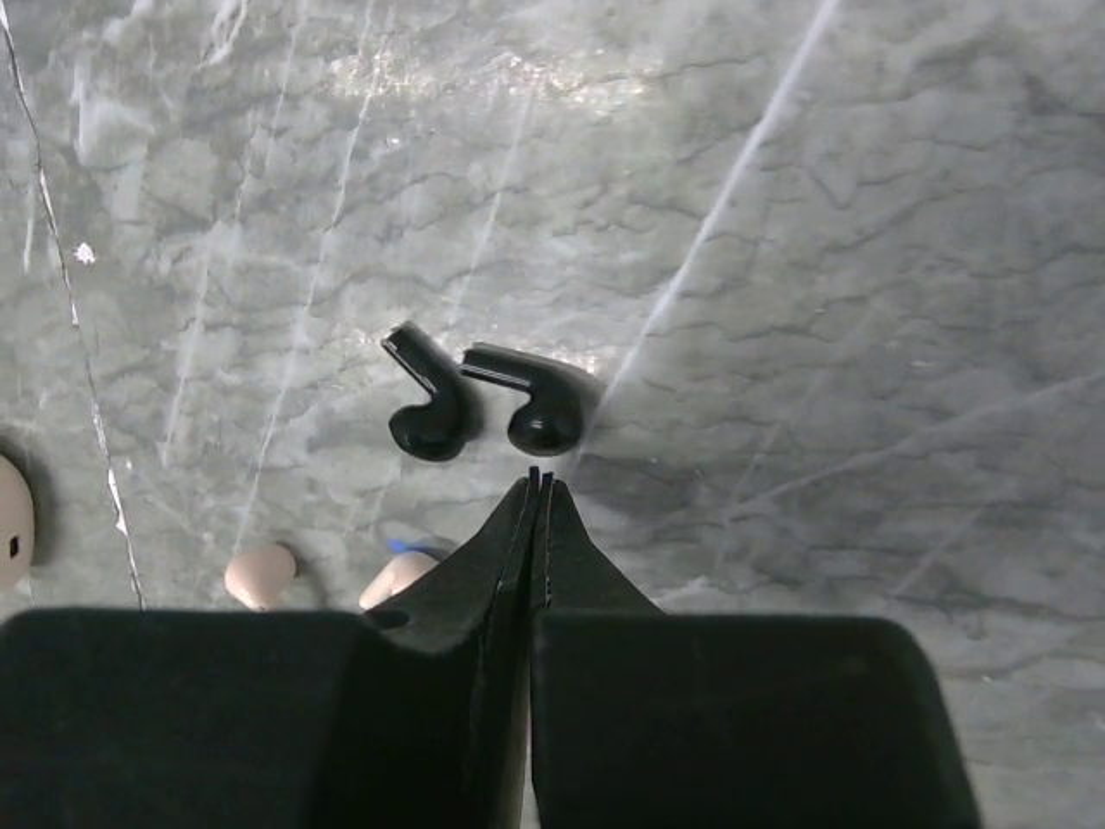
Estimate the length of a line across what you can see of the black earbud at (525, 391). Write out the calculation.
True size ≈ 1.9 cm
Edge pixels: (510, 440), (536, 356)
Apparent size = √((536 - 510)² + (440 - 356)²) = 88 px
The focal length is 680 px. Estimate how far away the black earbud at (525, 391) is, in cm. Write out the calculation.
Distance from the camera = focal length × true size / apparent size = 680 × 1.9 / 88 = 14.7 cm
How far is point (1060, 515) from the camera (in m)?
0.13
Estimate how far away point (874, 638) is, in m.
0.03
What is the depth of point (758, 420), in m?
0.14
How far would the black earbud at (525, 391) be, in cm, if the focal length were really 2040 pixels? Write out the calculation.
Distance from the camera = focal length × true size / apparent size = 2040 × 1.9 / 88 = 44.0 cm
